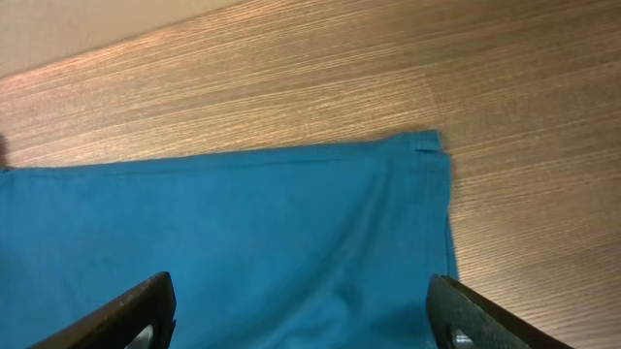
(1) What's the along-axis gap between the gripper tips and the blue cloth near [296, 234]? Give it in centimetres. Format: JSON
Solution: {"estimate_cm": 16.5}
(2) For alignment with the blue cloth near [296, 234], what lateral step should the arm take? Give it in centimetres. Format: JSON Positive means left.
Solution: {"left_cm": 1.1}
